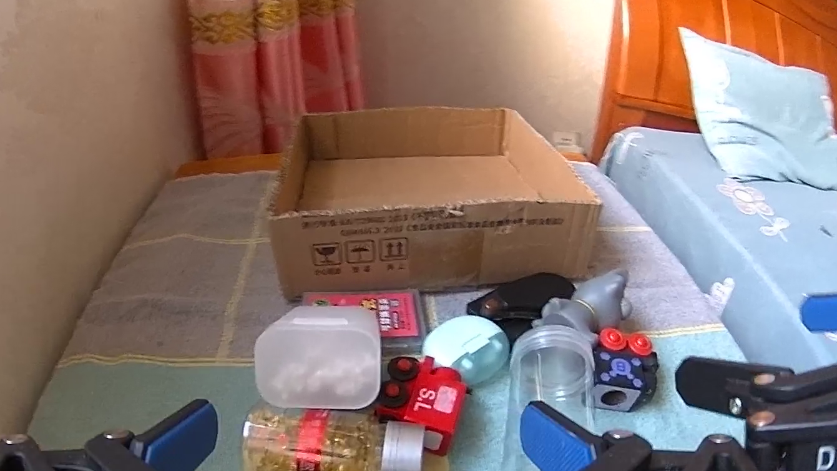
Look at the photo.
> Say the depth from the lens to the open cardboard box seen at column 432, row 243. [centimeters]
32.4cm
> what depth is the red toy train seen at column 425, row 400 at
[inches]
9.8in
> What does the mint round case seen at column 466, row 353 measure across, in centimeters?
5.1cm
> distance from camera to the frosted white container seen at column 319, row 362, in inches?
9.3in
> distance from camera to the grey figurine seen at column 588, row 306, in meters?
0.284m
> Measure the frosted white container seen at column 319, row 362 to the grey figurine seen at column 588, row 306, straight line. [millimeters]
179mm
